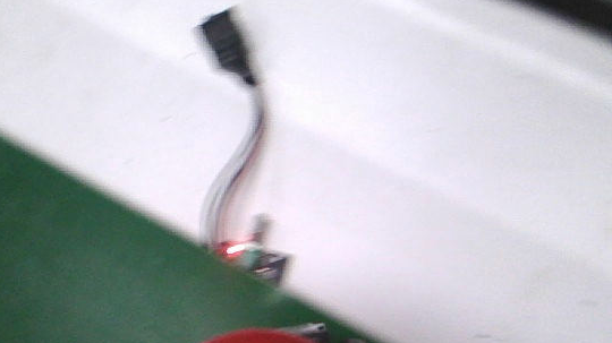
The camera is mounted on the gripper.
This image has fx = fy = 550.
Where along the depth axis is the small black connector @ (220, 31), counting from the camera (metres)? 0.28 m
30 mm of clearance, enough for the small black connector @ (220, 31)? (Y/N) Y
